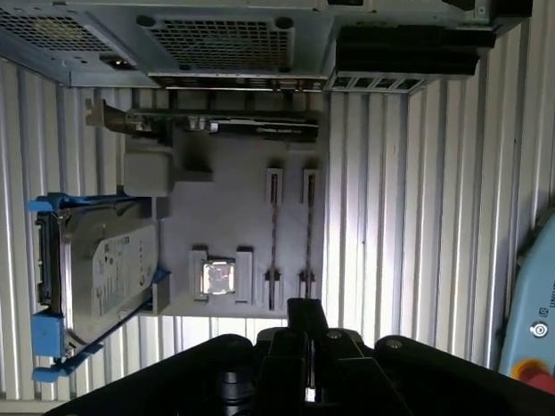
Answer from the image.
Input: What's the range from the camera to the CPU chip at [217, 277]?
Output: 36.1 cm
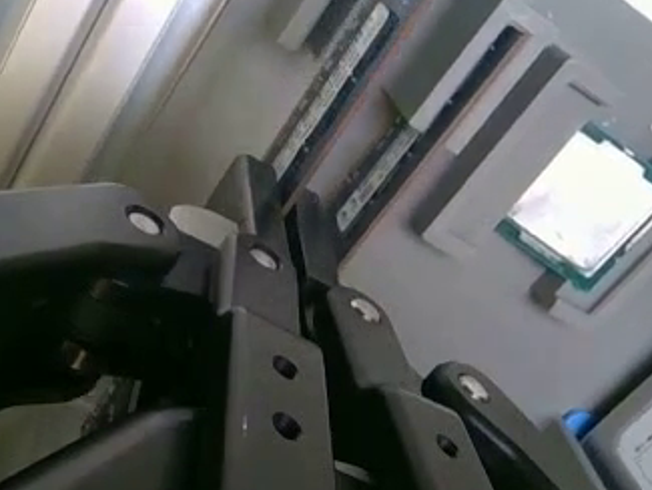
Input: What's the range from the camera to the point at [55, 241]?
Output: 9.4 cm
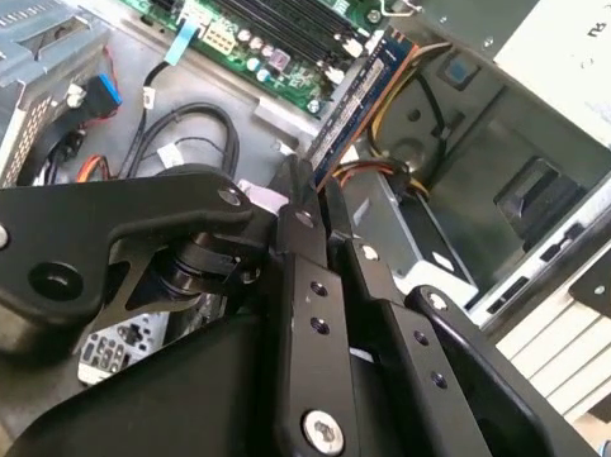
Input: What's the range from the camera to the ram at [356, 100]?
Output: 14.2 cm
